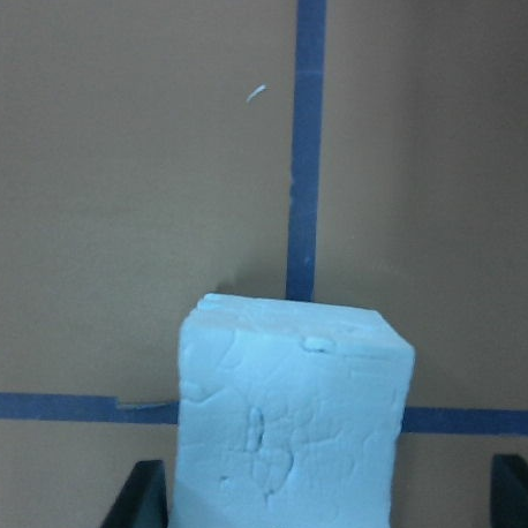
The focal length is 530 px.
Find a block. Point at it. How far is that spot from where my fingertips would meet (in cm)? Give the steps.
Where the fingertips would meet: pixel (324, 469), depth ≈ 16.0 cm
Block: pixel (294, 387), depth ≈ 13.3 cm
Forward = object depth − fingertip depth = 13.3 − 16.0 = -2.7 cm
Right of the fingertips ≈ -1.0 cm
Down from the fingertips ≈ -3.0 cm
Straight-line distance = √(forward² + right² + down²) = √((-2.7)² + (-1.0)² + (-3.0)²) = 4.2 cm
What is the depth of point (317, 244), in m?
0.187
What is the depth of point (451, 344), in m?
0.192
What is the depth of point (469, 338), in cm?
19.2
